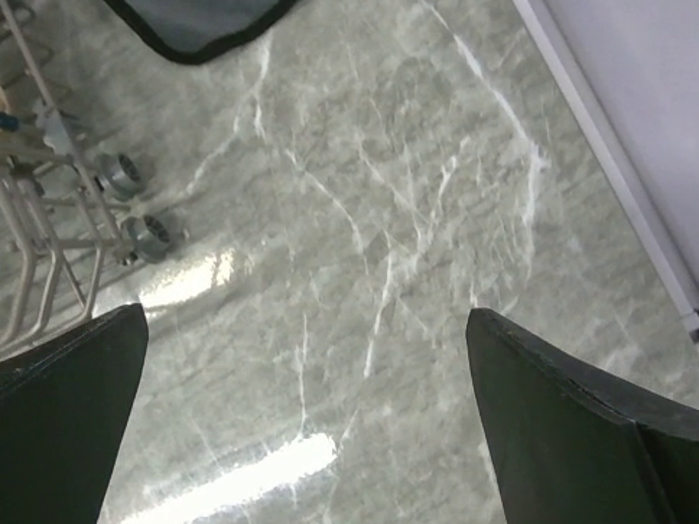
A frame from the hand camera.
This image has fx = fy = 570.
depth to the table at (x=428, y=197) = 37.1 cm.
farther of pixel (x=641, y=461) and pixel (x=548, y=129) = Pixel (x=548, y=129).
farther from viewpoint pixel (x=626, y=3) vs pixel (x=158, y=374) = Pixel (x=158, y=374).
